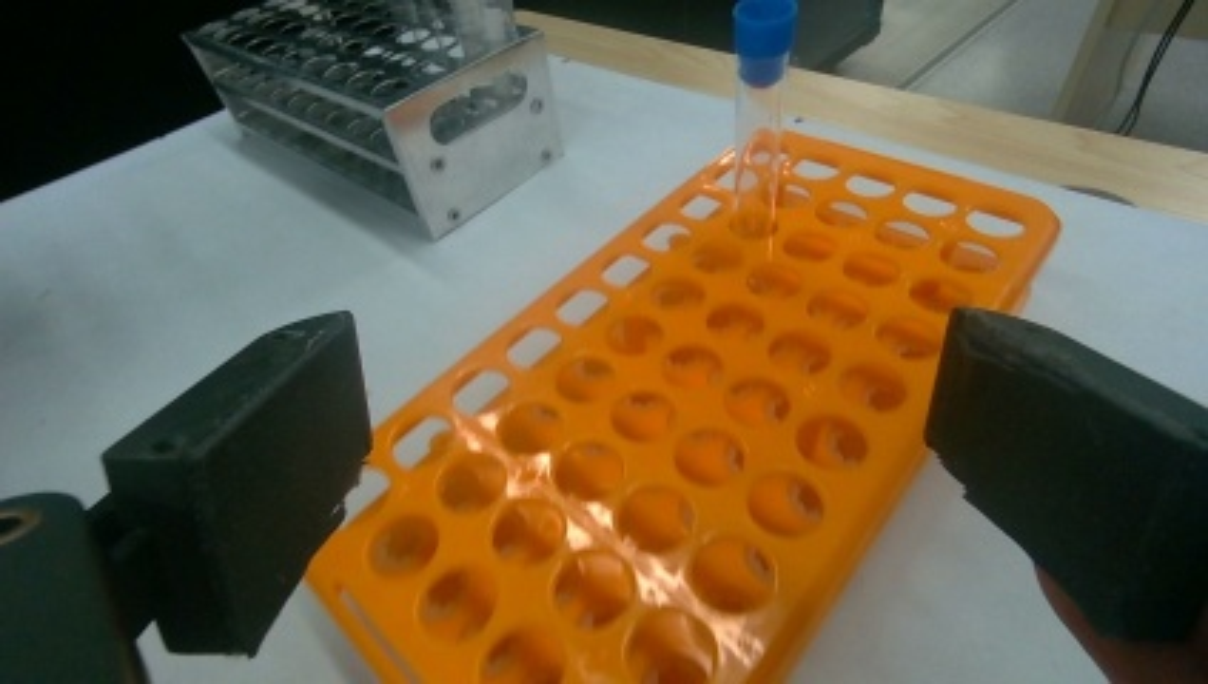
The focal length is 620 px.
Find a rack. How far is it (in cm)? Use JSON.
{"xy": [685, 414], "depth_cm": 17.1}
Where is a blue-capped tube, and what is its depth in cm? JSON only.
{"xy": [762, 98], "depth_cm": 17.8}
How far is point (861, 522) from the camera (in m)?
0.145
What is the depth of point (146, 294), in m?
0.328
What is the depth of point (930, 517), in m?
0.194
